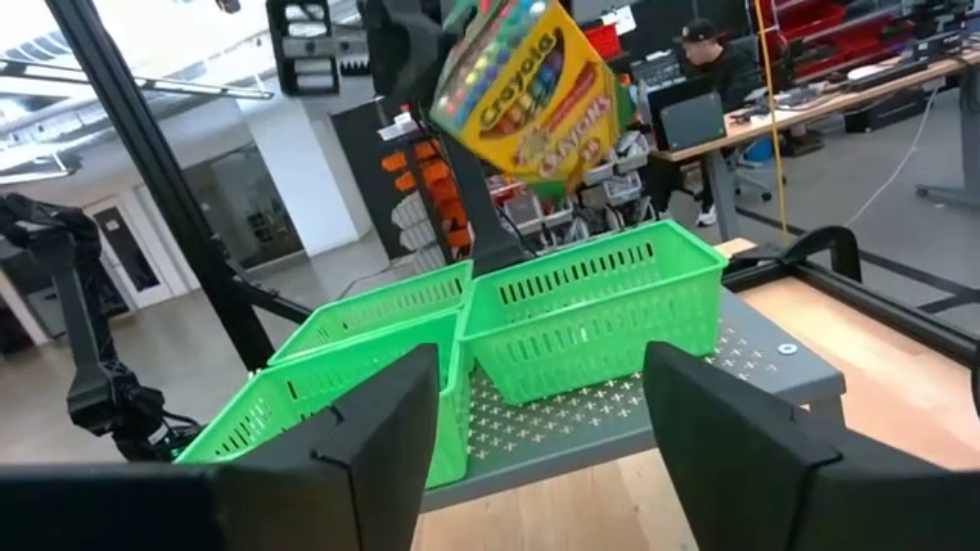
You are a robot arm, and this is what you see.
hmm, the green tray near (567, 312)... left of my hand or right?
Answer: right
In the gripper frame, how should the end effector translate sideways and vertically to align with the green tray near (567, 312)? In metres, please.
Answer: right by 0.030 m / down by 0.057 m
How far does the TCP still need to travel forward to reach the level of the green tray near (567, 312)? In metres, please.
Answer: 0.149 m
